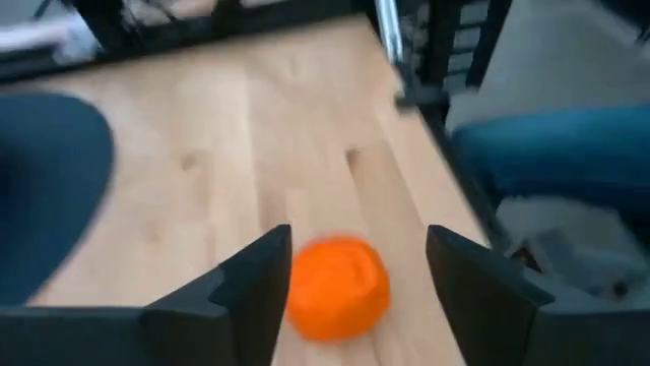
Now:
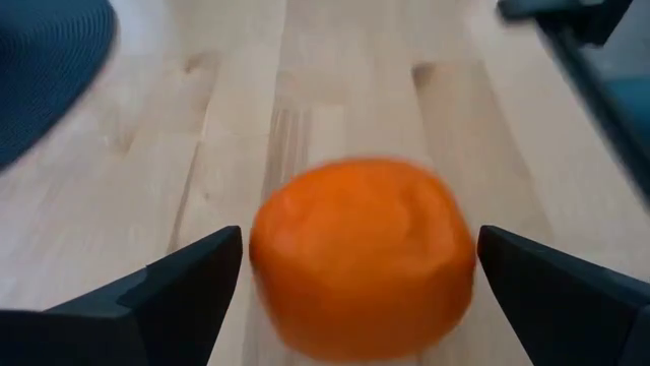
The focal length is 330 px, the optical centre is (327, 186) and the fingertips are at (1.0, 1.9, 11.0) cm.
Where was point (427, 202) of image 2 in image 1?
[361, 260]
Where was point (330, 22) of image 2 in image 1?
[283, 119]
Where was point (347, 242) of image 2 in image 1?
[330, 289]
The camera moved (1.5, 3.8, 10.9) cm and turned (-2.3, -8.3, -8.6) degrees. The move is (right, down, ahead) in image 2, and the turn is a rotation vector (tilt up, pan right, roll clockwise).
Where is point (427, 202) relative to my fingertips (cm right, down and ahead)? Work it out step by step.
Same point in image 1: (361, 260)
Lens distortion: small
Corrected for the turn = (361, 260) rotated by (2.3, 8.3, 8.6) degrees = (399, 256)
Shift in y = 256 - 202 = 54 px
Pixels from centre = 256 - 186 = 70 px
Depth = (focal length * move down - pixels from centre * move ahead) / shift = (330 * 3.8 - 70 * 10.9) / 54 = (1254 - 763) / 54 = 491 / 54 = 9.1 cm
Right of the camera = (x - centre x) * depth / focal length = (427 - 327) * 9.1 / 330 = 2.8 cm
Down from the camera = (y - centre y) * depth / focal length = (202 - 186) * 9.1 / 330 = 0.4 cm
From the fingertips = (right, down, depth) - fingertips = (2.8, 0.4, 9.1) - (1.0, 1.9, 11.0) = (1.8, -1.5, -1.9) cm
Between the fingers? no
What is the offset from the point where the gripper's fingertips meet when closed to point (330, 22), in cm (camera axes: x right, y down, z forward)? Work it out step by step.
Same point in image 1: (283, 119)
Lens distortion: small
Corrected for the turn = (283, 119) rotated by (2.3, 8.3, 8.6) degrees = (342, 103)
Shift in y = 103 - 22 = 81 px
Pixels from centre = 103 - 186 = -83 px
Depth = (focal length * move down - pixels from centre * move ahead) / shift = (330 * 3.8 - (-83) * 10.9) / 81 = (1254 - (-904.7)) / 81 = 2158.7 / 81 = 26.7 cm
Right of the camera = (x - centre x) * depth / focal length = (330 - 327) * 26.7 / 330 = 0.2 cm
Down from the camera = (y - centre y) * depth / focal length = (22 - 186) * 26.7 / 330 = -13.3 cm
From the fingertips = (right, down, depth) - fingertips = (0.2, -13.3, 26.7) - (1.0, 1.9, 11.0) = (-0.8, -15.2, 15.7) cm
Between the fingers? no
